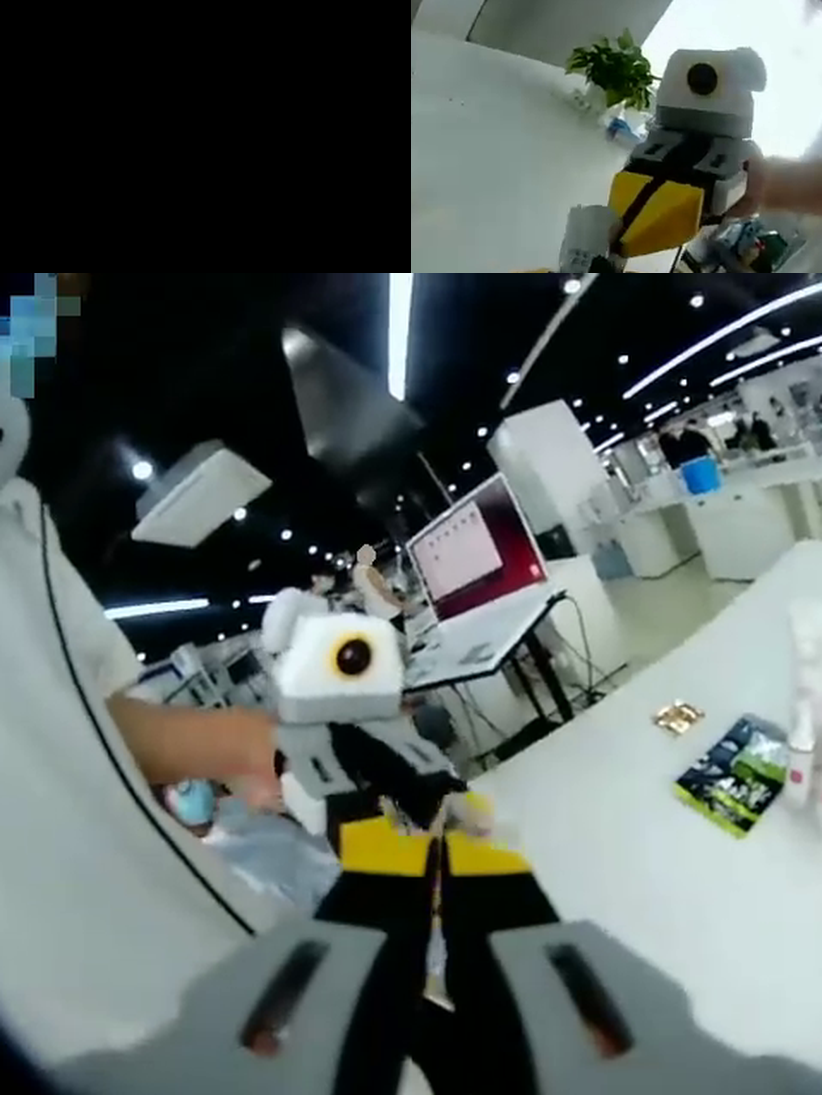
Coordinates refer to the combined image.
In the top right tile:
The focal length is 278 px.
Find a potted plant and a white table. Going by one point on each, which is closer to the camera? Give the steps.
Potted plant: pixel (614, 68), depth ≈ 104.5 cm
White table: pixel (464, 199), depth ≈ 38.2 cm
Compare the depths: 38.2 < 104.5
Closer: white table
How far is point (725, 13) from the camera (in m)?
2.071
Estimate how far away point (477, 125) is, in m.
0.575
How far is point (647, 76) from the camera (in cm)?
108.5
